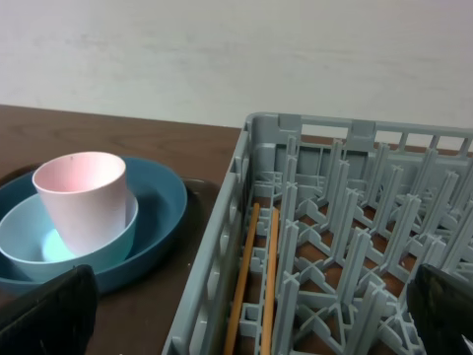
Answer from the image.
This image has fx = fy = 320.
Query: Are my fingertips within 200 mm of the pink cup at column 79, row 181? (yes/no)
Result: No.
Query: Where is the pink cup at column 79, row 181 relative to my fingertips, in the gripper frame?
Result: Left by 168 mm, down by 64 mm, forward by 210 mm.
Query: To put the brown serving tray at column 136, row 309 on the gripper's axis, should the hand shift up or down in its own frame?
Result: Down.
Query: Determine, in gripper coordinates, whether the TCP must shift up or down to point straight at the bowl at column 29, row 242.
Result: Down.
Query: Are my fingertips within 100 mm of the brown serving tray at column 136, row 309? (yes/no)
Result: No.
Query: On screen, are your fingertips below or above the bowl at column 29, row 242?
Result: Below.
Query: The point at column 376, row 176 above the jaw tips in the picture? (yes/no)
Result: Yes.
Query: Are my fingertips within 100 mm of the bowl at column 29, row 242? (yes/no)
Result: No.
